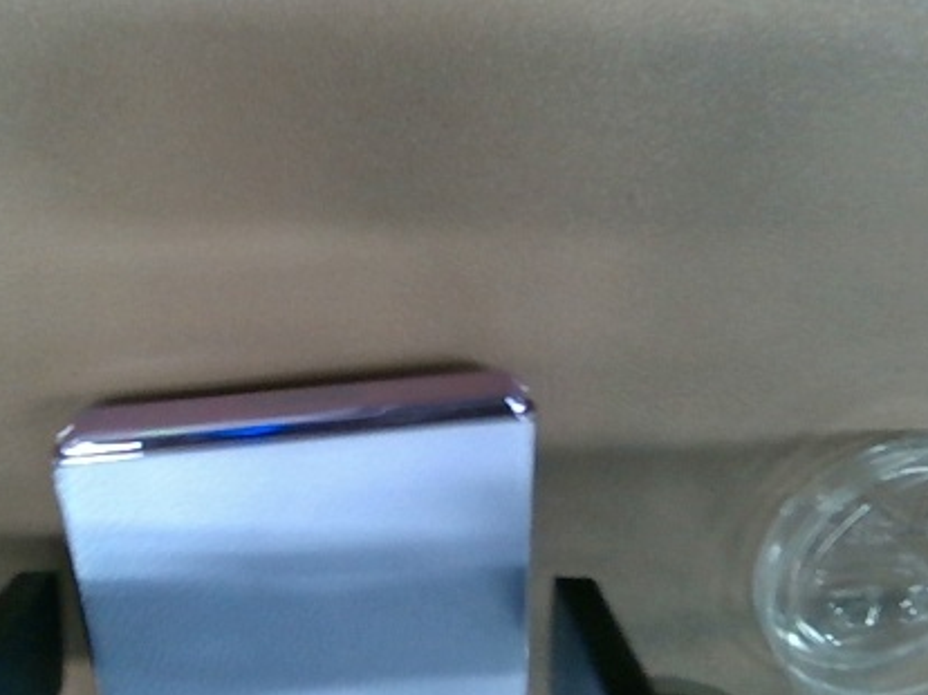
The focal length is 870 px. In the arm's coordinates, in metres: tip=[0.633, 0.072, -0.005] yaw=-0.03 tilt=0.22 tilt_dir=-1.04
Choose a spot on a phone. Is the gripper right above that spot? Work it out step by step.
Phone: pixel (301, 557)
Where the gripper would land: (316, 601)
Gap right in the picture ≈ -0.003 m
Gap up in the picture ≈ 0.021 m
Picture right, in the arm's axes = (cos(yaw), sin(yaw)) = (cos(-0.03), sin(-0.03)) = (1.000, -0.030)
Picture up, in the arm's axes = (-sin(yaw), cos(yaw)) = (0.030, 1.000)
Move = gap right × picture right + gap up × picture up = -0.003 × (1.000, -0.030) + 0.021 × (0.030, 1.000) = (-0.002, 0.021) m
Target = tip + move = (0.633, 0.072) + (-0.002, 0.021) = (0.631, 0.093) m
Length of the move = √((-0.002)² + 0.021²) = 0.021 m
Lined up (within 0.02 m)? 0.021 ≥ 0.02, so no
